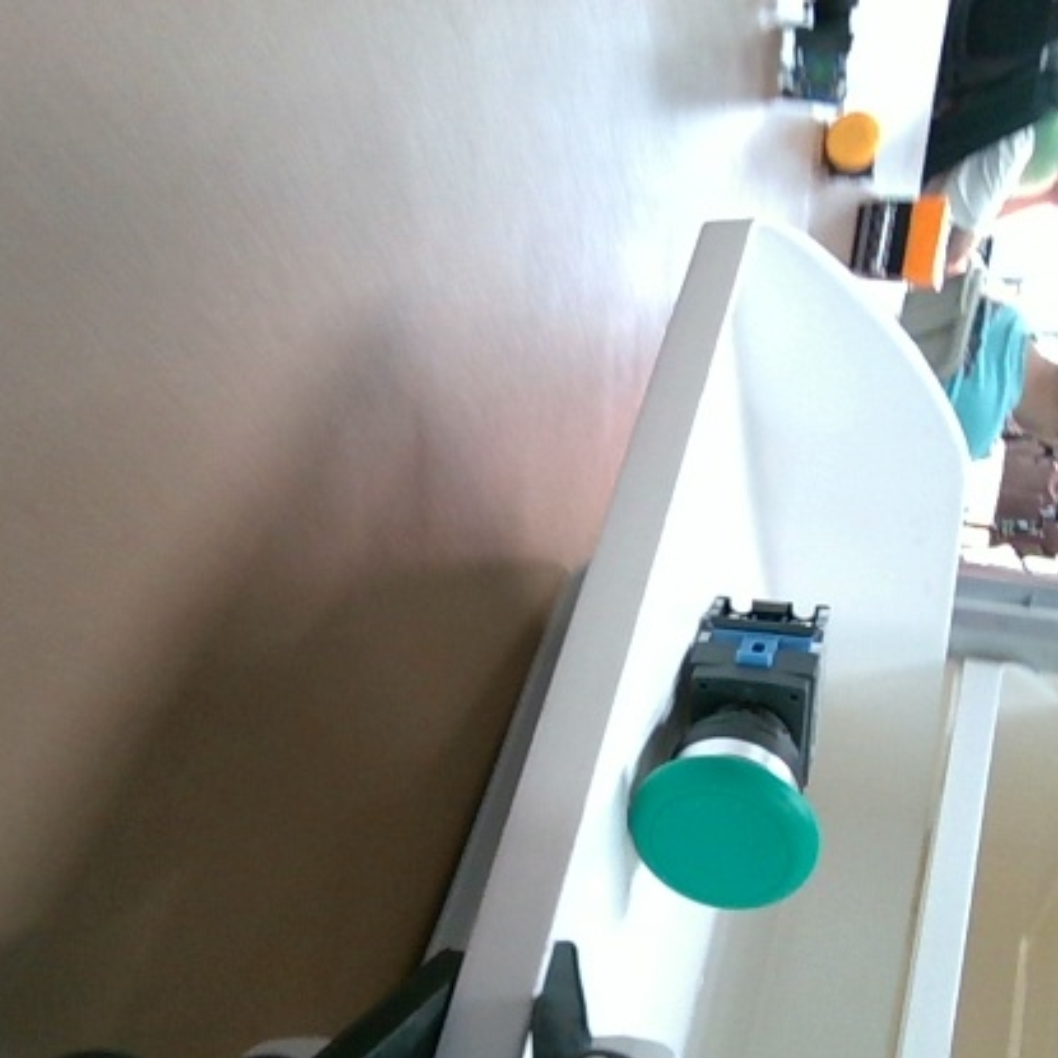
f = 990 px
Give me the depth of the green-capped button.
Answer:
About 19.5 centimetres
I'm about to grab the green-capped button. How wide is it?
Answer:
About 3.7 centimetres
